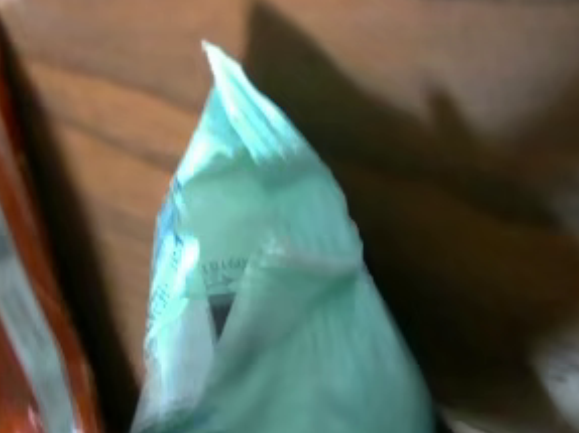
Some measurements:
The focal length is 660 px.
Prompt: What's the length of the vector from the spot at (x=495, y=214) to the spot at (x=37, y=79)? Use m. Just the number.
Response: 0.117

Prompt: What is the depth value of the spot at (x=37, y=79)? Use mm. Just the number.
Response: 155

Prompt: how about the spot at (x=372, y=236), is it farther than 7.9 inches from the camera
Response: No

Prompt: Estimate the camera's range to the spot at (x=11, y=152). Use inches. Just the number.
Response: 6.3

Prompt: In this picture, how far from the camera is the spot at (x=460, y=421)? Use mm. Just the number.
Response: 99

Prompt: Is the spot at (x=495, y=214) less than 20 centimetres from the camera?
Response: Yes

